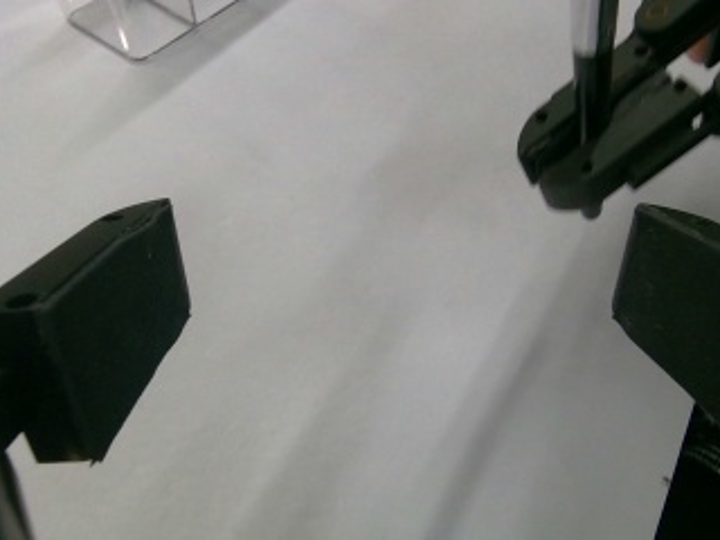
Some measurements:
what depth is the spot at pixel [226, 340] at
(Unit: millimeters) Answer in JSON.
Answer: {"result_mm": 194}
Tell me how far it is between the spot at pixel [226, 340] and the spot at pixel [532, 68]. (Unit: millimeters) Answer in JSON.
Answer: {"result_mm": 244}
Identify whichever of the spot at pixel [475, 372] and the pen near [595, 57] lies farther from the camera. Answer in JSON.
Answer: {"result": "spot at pixel [475, 372]"}
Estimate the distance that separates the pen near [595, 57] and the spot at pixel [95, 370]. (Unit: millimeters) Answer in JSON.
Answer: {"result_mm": 120}
